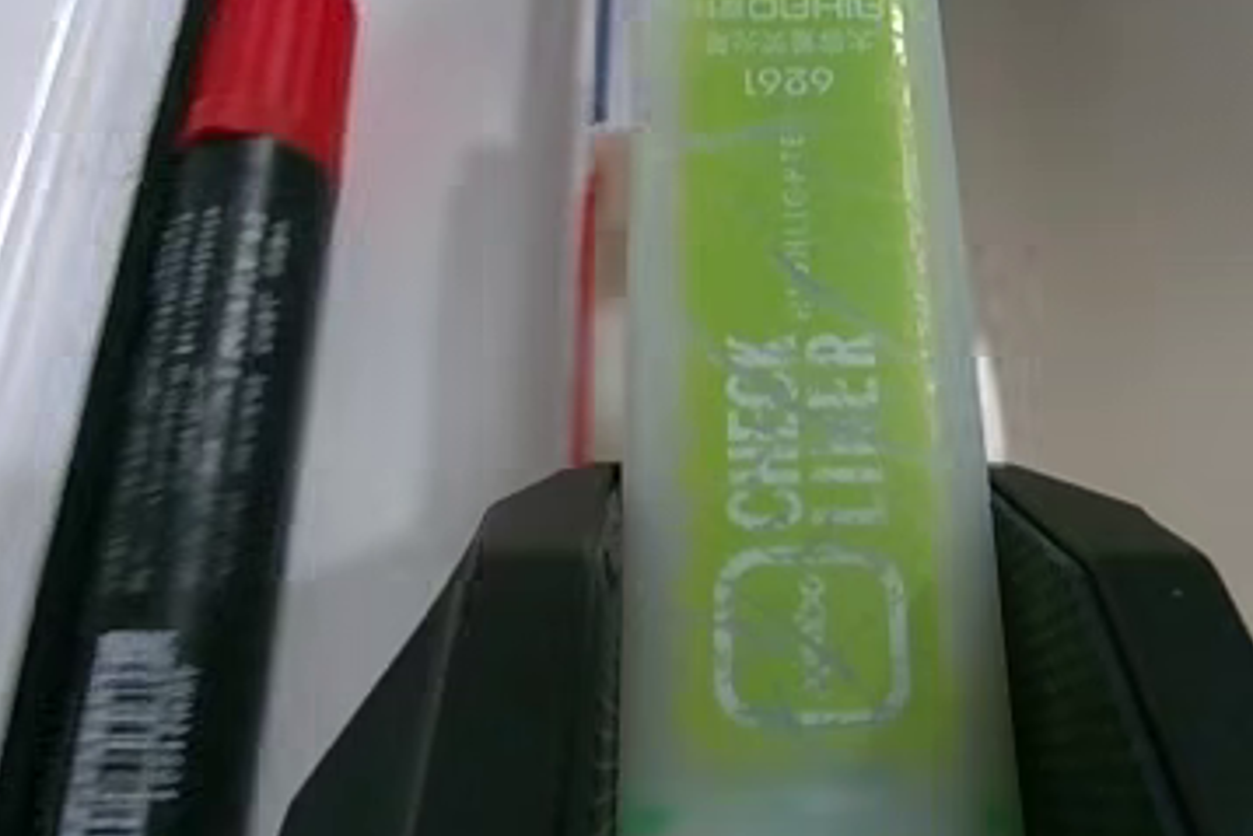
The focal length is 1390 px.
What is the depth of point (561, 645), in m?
0.073
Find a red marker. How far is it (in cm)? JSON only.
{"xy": [176, 592], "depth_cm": 11.9}
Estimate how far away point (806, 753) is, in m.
0.081
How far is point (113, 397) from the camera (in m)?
0.128
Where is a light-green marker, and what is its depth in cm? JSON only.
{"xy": [792, 498], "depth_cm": 8.8}
